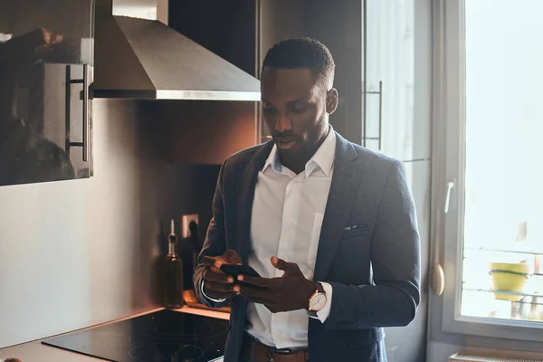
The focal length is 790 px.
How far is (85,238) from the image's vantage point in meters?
2.54

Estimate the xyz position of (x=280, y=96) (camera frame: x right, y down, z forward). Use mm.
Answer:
(19, -185, 1733)

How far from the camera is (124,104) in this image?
2664 millimetres

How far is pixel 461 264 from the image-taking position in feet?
9.66

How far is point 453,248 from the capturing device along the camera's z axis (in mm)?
2936

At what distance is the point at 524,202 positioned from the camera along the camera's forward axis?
2887 mm

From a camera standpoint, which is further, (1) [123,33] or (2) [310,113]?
(1) [123,33]

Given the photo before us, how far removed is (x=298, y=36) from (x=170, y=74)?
60cm

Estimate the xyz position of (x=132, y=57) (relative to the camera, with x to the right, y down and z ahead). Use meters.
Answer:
(-0.39, -0.35, 2.22)

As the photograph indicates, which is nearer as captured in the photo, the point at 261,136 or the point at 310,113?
the point at 310,113

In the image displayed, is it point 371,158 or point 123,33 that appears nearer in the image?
point 371,158

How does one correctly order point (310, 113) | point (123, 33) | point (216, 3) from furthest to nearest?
point (216, 3)
point (123, 33)
point (310, 113)

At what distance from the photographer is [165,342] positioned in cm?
239

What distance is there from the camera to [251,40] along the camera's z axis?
8.66 feet

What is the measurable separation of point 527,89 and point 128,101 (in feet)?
4.66

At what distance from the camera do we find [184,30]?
111 inches

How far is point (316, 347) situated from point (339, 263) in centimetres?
19

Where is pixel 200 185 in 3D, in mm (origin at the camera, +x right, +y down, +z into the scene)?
(-263, 18, 2930)

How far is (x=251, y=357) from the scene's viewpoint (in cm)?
180

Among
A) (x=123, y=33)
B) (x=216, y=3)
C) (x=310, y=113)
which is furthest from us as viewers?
(x=216, y=3)

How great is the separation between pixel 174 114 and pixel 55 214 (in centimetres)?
61

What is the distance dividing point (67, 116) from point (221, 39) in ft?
3.19

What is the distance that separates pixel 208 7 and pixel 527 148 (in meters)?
1.25
